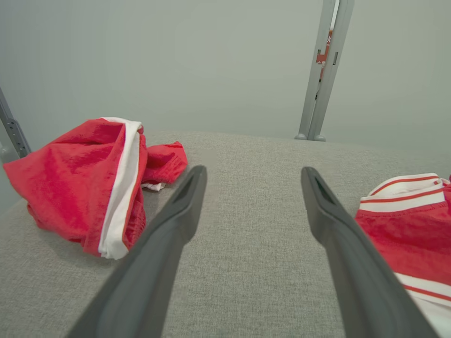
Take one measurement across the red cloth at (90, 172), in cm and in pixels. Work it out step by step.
True size ~ 11.5 cm
Edge pixels: (51, 231), (126, 120)
Size in the image = sqrt((126 - 51)**2 + (231 - 120)**2) = 134 px
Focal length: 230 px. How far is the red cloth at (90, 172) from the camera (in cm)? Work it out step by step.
Distance = focal length * true size / size in the image = 230 * 11.5 / 134 = 19.7 cm
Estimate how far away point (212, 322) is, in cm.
17.0
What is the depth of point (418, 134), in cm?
75.9
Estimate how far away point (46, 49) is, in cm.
63.8
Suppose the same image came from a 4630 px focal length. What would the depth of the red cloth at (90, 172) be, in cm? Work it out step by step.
Distance = focal length * true size / size in the image = 4630 * 11.5 / 134 = 397.4 cm
